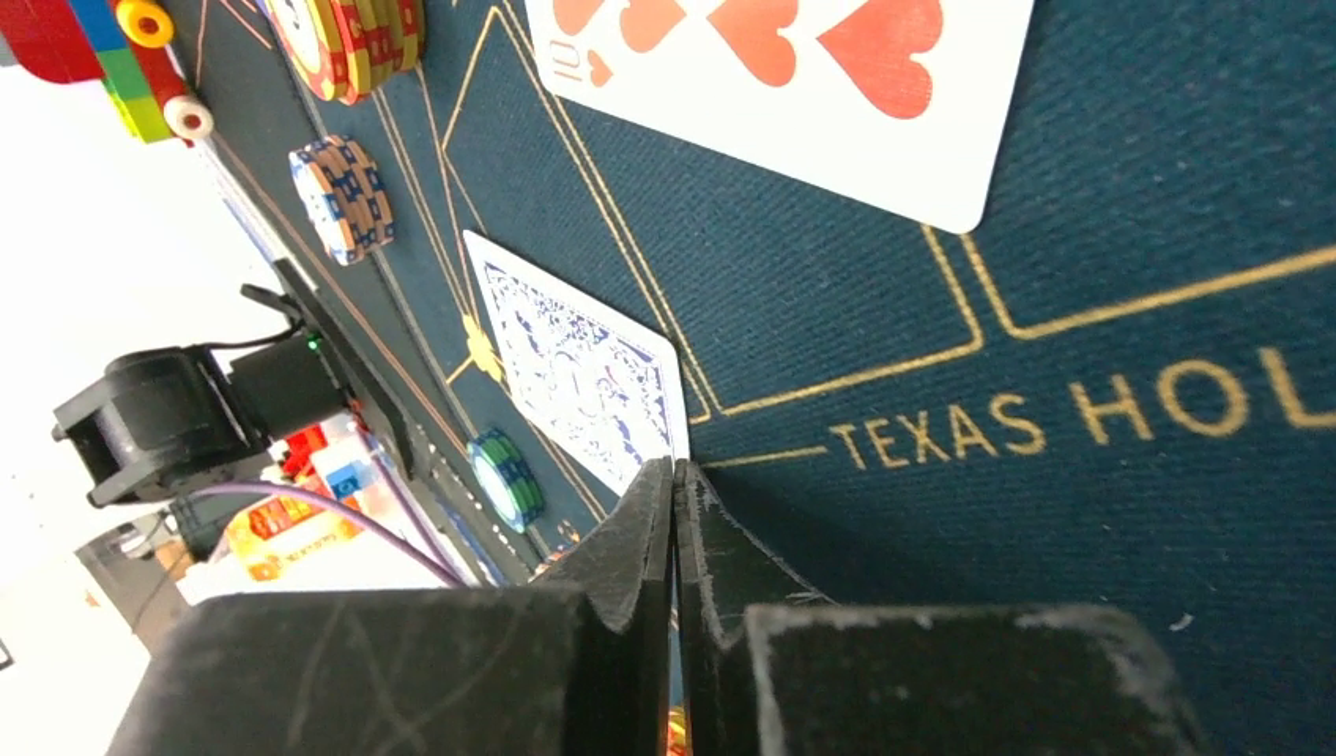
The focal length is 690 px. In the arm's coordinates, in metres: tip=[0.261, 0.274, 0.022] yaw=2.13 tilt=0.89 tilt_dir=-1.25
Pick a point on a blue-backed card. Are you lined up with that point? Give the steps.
Blue-backed card: pixel (591, 366)
Where the gripper would land if it went straight down: (701, 490)
Gap right in the image ≈ -0.038 m
Gap up in the image ≈ 0.014 m
Image right, in the arm's axes = (cos(yaw), sin(yaw)) = (cos(2.13), sin(2.13)) = (-0.531, 0.848)
Image up, in the arm's axes = (-sin(yaw), cos(yaw)) = (-0.848, -0.531)
Move = gap right · image right + gap up · image up = -0.038 · (-0.531, 0.848) + 0.014 · (-0.848, -0.531) = (0.008, -0.040) m
New position = tip + move = (0.261, 0.274) + (0.008, -0.040) = (0.269, 0.234) m
Distance to move = √(0.008² + (-0.040)²) = 0.041 m
Lined up (within 0.02 m)? 0.041 ≥ 0.02, so no
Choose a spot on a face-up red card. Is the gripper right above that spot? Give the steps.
Face-up red card: pixel (846, 93)
Where the gripper would land if it went straight down: (701, 490)
Gap right in the image ≈ 0.030 m
Gap up in the image ≈ 0.089 m
Image right, in the arm's axes = (cos(yaw), sin(yaw)) = (cos(2.13), sin(2.13)) = (-0.531, 0.848)
Image up, in the arm's axes = (-sin(yaw), cos(yaw)) = (-0.848, -0.531)
Move = gap right · image right + gap up · image up = 0.030 · (-0.531, 0.848) + 0.089 · (-0.848, -0.531) = (-0.091, -0.022) m
New position = tip + move = (0.261, 0.274) + (-0.091, -0.022) = (0.170, 0.252) m
Distance to move = √((-0.091)² + (-0.022)²) = 0.094 m
Lined up (within 0.02 m)? 0.094 ≥ 0.02, so no
